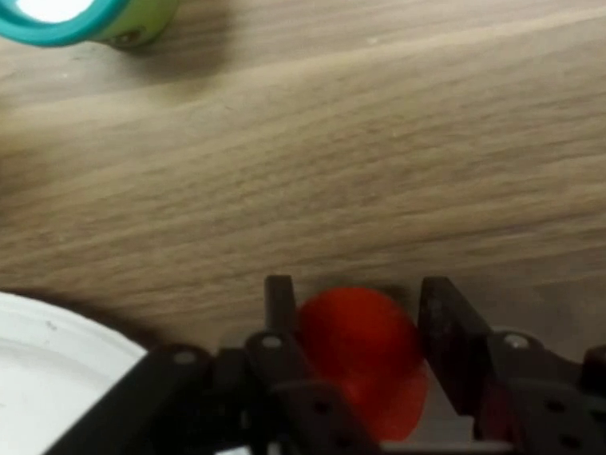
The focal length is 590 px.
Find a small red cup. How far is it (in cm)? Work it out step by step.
Position in the image: (363, 342)
Endpoints: (317, 293), (422, 412)
Span in pixels = √((422 − 317)² + (412 − 293)²) = 159 px
Real span ≈ 4.3 cm
Depth = focal length × real span / span in pixels = 590 × 4.3 / 159 = 16.0 cm
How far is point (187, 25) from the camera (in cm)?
18.8
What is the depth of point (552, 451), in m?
0.086
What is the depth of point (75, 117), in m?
0.199
